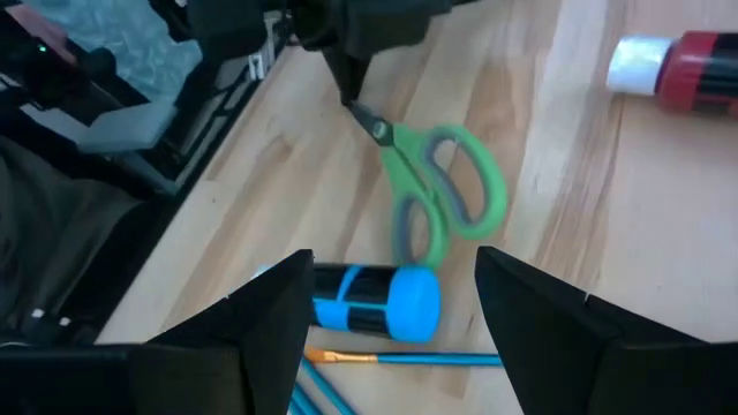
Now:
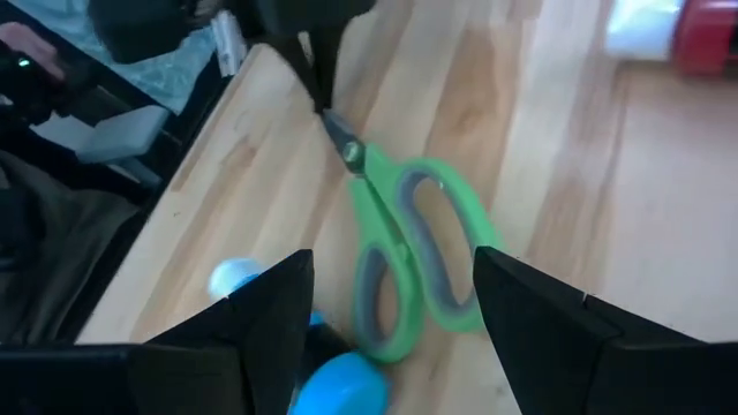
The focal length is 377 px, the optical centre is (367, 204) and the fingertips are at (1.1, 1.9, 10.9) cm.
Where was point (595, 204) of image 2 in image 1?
[595, 206]
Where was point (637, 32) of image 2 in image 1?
[630, 72]
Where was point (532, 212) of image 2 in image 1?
[545, 209]
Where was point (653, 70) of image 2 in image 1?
[641, 103]
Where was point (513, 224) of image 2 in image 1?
[530, 218]
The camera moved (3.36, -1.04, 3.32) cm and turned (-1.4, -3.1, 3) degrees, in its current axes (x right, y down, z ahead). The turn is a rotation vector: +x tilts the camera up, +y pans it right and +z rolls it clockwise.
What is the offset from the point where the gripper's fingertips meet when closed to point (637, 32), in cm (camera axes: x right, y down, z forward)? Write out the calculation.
Same point in image 1: (630, 72)
Lens distortion: small, but the shift is too small to rely on once the turn is undone
Estimated depth: about 13.8 cm
Right of the camera: about 10.0 cm
Down from the camera: about -6.4 cm
Offset = (right, down, depth) - fingertips = (10.0, -6.4, 13.8) - (1.1, 1.9, 10.9) = (8.9, -8.3, 2.9) cm
Would the fingertips close on that exact spot? no
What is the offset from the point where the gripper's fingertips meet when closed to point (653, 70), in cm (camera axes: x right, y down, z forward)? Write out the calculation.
Same point in image 1: (641, 103)
Lens distortion: small, but the shift is too small to rely on once the turn is undone
Estimated depth: about 14.8 cm
Right of the camera: about 11.4 cm
Down from the camera: about -5.3 cm
Offset = (right, down, depth) - fingertips = (11.4, -5.3, 14.8) - (1.1, 1.9, 10.9) = (10.3, -7.2, 3.9) cm
Would the fingertips close on that exact spot? no
